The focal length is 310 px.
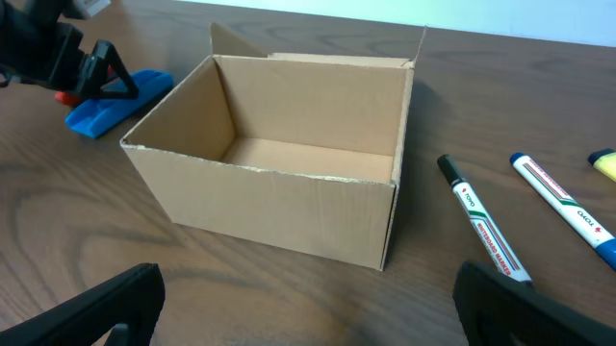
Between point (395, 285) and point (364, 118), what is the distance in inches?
5.94

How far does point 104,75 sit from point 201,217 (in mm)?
204

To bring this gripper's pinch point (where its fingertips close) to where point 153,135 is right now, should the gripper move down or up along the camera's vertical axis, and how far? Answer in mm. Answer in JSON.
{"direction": "up", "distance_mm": 63}

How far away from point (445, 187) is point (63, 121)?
49.0cm

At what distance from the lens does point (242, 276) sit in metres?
0.243

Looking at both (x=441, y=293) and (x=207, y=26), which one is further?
(x=207, y=26)

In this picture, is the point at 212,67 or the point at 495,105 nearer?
the point at 212,67

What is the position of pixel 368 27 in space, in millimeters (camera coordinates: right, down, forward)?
(114, -260, 560)

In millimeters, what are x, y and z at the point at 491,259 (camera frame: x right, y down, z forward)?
(142, 67, 237)

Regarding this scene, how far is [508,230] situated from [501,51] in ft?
1.088

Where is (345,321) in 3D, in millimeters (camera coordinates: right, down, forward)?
(27, 103, 213)

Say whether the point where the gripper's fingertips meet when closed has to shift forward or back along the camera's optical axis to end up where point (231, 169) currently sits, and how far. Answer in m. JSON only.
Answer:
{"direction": "forward", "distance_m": 0.101}

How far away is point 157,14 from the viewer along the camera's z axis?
28.27 inches

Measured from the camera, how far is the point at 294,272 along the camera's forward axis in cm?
24.2

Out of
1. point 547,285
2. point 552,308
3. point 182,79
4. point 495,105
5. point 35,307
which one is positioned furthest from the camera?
point 182,79

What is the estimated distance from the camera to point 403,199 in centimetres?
28.3

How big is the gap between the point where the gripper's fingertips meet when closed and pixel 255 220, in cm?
14.7

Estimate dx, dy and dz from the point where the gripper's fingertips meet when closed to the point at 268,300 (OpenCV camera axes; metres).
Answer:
(-0.027, 0.059, 0.133)

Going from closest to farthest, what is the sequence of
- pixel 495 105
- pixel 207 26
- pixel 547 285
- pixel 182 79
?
pixel 547 285, pixel 495 105, pixel 182 79, pixel 207 26

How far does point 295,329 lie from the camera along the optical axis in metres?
0.212

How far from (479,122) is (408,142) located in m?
0.090

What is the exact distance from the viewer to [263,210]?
0.731ft

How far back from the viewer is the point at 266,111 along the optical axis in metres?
0.315

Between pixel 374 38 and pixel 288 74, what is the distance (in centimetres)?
31.6

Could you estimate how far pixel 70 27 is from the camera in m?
0.311

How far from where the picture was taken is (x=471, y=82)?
40.9cm

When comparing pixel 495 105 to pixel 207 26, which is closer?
pixel 495 105
